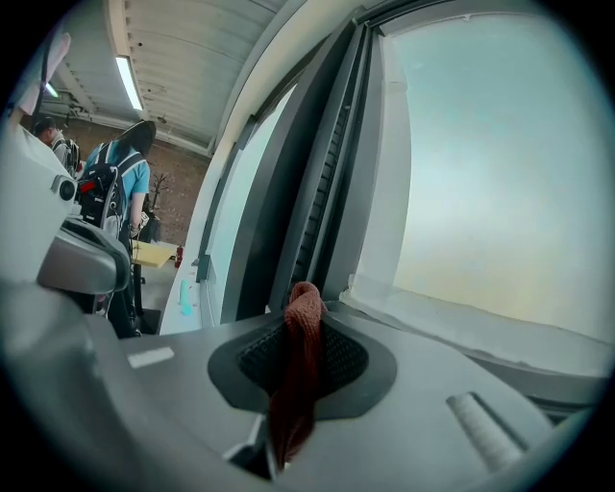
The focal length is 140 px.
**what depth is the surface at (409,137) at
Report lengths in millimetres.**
~143 mm.

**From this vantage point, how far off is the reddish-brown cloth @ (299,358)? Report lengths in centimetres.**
~8.0 cm.

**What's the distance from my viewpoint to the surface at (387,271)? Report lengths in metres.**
~0.144 m.

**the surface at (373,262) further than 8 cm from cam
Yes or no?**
Yes.

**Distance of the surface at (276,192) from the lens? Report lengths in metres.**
~0.145 m.

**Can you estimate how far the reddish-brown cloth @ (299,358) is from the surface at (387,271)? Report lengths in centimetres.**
~12.1 cm.

